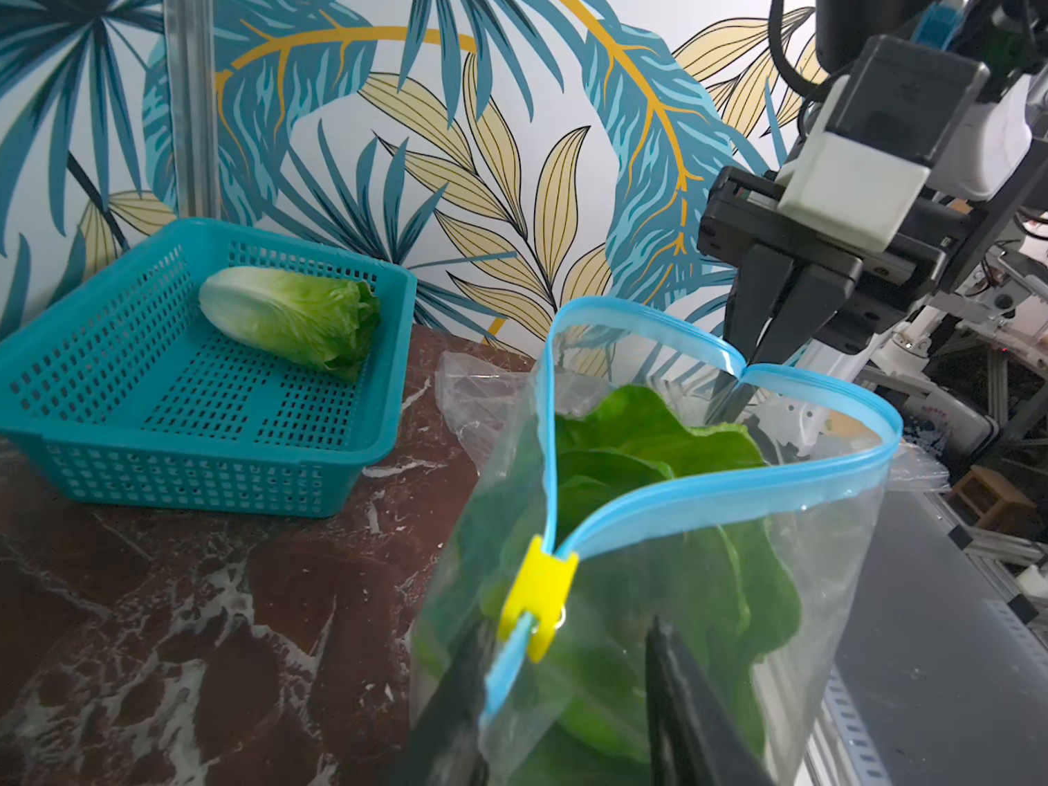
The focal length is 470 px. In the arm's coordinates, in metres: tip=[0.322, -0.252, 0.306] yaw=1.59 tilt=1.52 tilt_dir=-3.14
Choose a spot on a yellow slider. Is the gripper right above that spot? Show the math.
Yellow slider: pixel (537, 594)
Where the gripper would land: (571, 631)
Offset right in the picture: about -0.011 m
Offset up in the picture: about -0.005 m, after correcting for the viewing angle (in raw pixels, the point is above the landing spot)
Picture right, in the arm's axes = (cos(yaw), sin(yaw)) = (cos(1.59), sin(1.59)) = (-0.019, 1.000)
Picture up, in the arm's axes = (-sin(yaw), cos(yaw)) = (-1.000, -0.019)
Move = offset right * picture right + offset up * picture up = -0.011 * (-0.019, 1.000) + (-0.005) * (-1.000, -0.019) = (0.005, -0.011) m
Goal = tip + move = (0.322, -0.252) + (0.005, -0.011) = (0.327, -0.263) m
Length of the move = sqrt(0.005^2 + (-0.011)^2) = 0.012 m
Lined up (within 0.02 m)? 0.012 < 0.02, so yes
